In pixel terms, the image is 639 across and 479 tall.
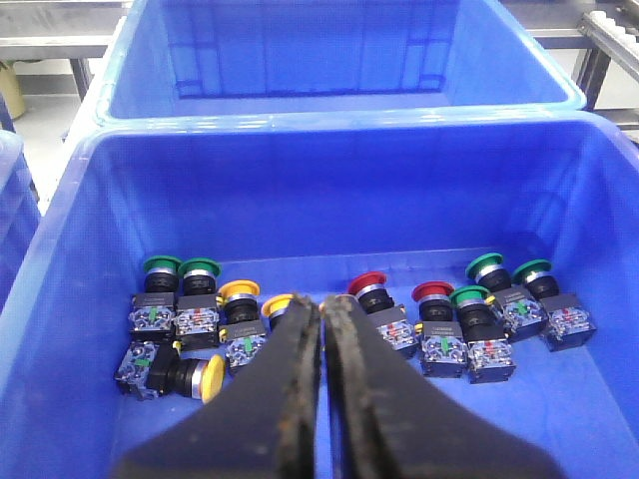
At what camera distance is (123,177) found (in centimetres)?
40.0

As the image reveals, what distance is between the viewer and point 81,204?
0.338 meters

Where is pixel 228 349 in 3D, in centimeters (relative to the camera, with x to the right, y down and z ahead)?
(-7.5, 10.8, 39.9)

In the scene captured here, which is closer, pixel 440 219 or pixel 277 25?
pixel 440 219

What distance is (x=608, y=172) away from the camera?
396 mm

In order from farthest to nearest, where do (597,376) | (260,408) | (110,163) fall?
(597,376) > (110,163) > (260,408)

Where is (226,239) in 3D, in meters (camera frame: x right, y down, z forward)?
(-0.090, 0.021, 0.467)

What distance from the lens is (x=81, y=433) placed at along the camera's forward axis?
0.314 meters

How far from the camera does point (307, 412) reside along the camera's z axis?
3.19 inches

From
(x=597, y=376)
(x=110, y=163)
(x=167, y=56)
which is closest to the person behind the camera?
(x=110, y=163)

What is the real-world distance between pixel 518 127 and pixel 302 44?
36.8cm

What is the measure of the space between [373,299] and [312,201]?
10.5 centimetres

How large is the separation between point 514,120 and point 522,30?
0.616ft

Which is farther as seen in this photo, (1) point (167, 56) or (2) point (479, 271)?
(1) point (167, 56)

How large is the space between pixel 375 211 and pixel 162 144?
199mm

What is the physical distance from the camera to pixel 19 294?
271 mm

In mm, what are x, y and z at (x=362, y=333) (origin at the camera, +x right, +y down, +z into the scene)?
(8, 23, 95)

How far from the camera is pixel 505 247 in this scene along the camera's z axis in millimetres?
515

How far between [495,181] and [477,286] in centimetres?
9.9

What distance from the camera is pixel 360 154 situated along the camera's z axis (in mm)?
413

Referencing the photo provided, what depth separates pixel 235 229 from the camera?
18.07 inches

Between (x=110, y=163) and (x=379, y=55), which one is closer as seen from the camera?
(x=110, y=163)

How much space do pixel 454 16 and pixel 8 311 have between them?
0.629 m
